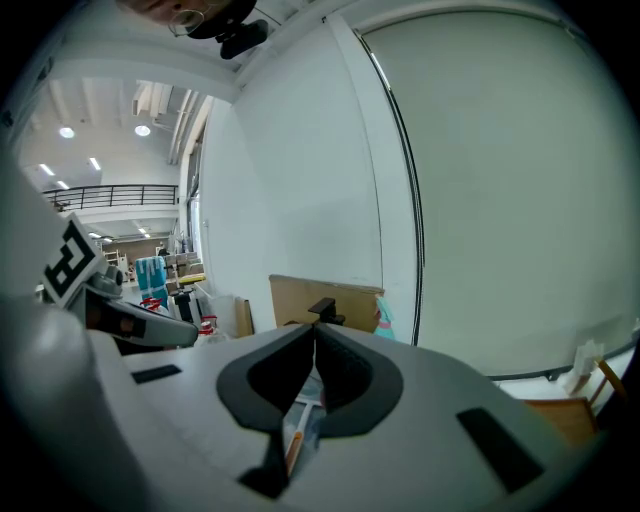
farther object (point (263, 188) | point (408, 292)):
point (263, 188)
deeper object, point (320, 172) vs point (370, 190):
point (320, 172)
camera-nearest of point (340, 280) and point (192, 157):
point (340, 280)
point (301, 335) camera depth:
0.092m
